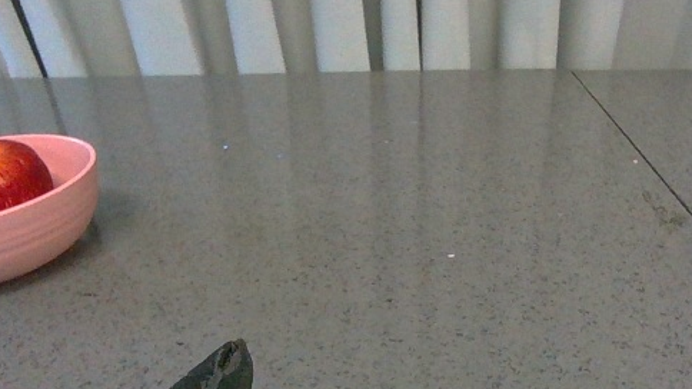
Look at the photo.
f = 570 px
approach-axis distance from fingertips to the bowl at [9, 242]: 17.2 cm
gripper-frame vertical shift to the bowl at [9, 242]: down 8.5 cm
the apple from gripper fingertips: 33.6 cm
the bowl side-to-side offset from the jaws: left 22.1 cm
